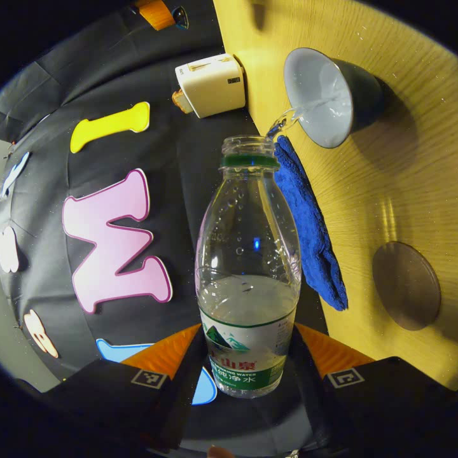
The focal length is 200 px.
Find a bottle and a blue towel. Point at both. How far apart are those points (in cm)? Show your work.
Bottle: at (249, 253), depth: about 9.5 cm
Blue towel: at (319, 263), depth: about 31.6 cm
Difference across the image: about 13.1 cm
Depth difference = 31.6 - 9.5 = 22.1 cm
Total distance = sqrt(difference across the image^2 + depth difference^2) = sqrt(13.1^2 + 22.1^2) = 25.7 cm
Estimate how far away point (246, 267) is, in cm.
9.5
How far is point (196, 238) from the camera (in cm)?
43.0
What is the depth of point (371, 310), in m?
0.211
